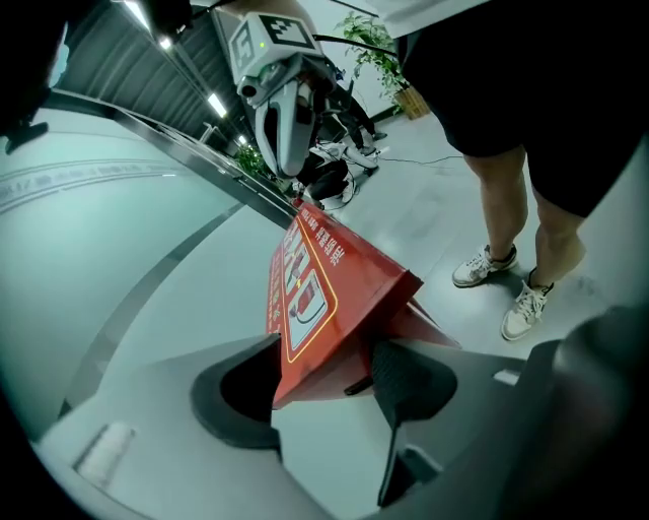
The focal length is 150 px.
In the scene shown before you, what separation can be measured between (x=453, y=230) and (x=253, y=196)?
140.2cm

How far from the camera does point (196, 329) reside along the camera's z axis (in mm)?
219

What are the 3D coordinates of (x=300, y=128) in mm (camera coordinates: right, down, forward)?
(-24, -129, 123)

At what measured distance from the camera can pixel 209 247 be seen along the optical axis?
42.6cm

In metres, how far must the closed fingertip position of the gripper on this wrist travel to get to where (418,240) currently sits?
0.768

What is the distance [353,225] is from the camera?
1117 millimetres

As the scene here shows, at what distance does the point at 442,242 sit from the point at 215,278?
2.901 feet

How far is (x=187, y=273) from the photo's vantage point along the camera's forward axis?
0.292 m

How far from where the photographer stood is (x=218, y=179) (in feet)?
3.227

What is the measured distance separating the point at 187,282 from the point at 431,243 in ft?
2.984

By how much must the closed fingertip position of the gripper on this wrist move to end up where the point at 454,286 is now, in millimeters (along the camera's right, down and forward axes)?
(501, 56, 378)

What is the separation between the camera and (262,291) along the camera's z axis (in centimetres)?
45.7

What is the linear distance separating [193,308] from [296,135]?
0.347m

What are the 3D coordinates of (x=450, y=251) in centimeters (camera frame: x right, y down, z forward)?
(55.6, -3.3, 56.3)

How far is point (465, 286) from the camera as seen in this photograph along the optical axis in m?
0.456

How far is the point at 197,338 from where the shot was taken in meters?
0.208

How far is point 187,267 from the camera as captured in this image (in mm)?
303

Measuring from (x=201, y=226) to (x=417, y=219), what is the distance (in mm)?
1016

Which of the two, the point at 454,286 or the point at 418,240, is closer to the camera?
the point at 454,286

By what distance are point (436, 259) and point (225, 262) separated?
0.823 meters

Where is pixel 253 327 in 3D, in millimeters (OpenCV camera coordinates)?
(-170, 163, 326)
